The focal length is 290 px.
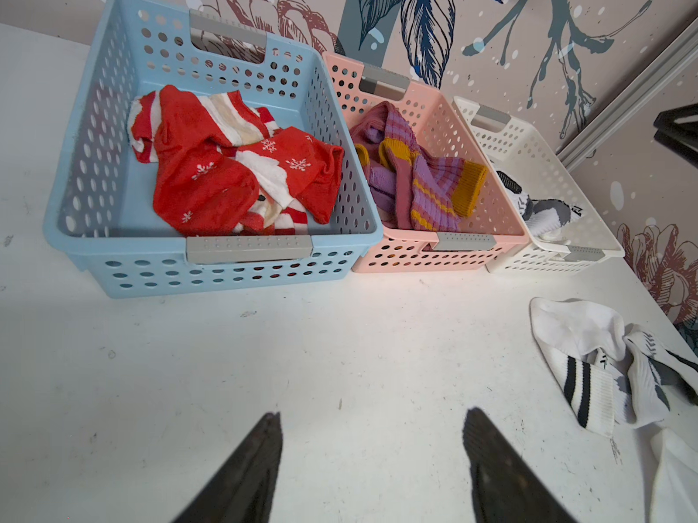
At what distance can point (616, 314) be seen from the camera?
1.392ft

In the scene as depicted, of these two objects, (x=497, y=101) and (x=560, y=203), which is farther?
(x=497, y=101)

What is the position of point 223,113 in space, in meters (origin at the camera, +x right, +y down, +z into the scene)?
(-0.141, -0.158, 0.341)

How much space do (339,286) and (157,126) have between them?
0.23 m

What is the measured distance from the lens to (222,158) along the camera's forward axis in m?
0.30

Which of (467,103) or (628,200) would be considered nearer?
(467,103)

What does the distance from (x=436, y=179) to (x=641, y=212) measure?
54.6cm

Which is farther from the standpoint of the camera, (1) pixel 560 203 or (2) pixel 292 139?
(1) pixel 560 203

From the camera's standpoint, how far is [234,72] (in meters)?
0.38

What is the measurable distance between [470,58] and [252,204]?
49.9cm

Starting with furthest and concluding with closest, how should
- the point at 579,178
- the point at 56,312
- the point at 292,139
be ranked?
1. the point at 579,178
2. the point at 292,139
3. the point at 56,312

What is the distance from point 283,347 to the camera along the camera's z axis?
0.26 m

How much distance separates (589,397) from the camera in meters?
0.32

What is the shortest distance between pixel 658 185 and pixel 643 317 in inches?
11.75

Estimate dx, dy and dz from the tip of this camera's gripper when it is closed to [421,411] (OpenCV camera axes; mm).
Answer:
(60, 81, 174)

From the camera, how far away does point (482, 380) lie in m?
0.31

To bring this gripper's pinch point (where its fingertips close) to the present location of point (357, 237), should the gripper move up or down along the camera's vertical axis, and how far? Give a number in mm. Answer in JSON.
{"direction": "up", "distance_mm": 67}

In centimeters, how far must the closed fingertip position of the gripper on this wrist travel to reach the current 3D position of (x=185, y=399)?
17.6

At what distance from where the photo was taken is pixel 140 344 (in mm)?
226

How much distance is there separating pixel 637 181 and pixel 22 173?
99.1 centimetres

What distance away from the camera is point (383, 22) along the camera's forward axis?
0.45m

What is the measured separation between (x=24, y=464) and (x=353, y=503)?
197 millimetres

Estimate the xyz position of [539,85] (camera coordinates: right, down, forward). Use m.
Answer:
(0.409, -0.352, 0.593)

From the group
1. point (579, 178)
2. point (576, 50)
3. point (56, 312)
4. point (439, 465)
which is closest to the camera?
point (56, 312)

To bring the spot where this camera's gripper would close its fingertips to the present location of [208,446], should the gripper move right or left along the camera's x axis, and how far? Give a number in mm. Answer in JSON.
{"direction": "left", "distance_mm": 101}

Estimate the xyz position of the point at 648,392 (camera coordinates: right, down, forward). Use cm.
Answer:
(39.0, 16.0, 35.7)

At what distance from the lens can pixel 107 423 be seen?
7.82 inches
